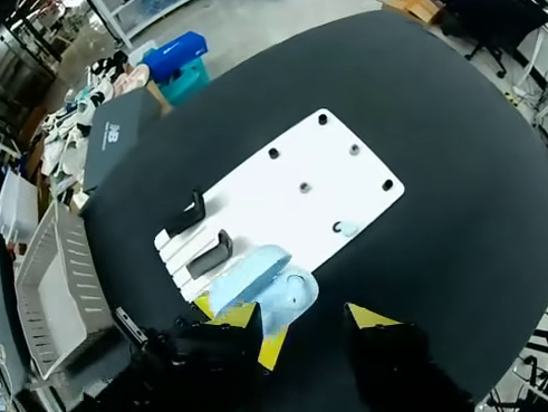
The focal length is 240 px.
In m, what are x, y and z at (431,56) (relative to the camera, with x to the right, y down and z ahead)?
(0.294, -0.303, 0.315)

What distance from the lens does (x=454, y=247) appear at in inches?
9.10

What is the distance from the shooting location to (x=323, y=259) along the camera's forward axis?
0.251m

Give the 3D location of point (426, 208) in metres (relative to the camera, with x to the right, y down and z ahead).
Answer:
(0.191, 0.001, 0.251)

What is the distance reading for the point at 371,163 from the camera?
0.270 metres

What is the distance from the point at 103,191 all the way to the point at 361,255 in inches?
17.28

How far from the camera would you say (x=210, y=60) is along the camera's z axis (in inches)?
58.92

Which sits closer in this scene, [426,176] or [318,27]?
[426,176]

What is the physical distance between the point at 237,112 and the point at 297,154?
125mm

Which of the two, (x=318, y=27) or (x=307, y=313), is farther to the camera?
(x=318, y=27)

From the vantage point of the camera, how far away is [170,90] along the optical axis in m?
1.026

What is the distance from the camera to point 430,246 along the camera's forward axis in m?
0.238

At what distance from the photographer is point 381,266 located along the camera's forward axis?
244 millimetres

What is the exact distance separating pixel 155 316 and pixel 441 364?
1.283 ft

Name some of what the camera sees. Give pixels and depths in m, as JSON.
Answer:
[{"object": "open earbud case", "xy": [266, 281], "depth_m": 0.109}]

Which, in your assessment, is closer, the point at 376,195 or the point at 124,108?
the point at 376,195

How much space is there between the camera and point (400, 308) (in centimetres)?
22.7

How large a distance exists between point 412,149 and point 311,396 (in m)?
0.350
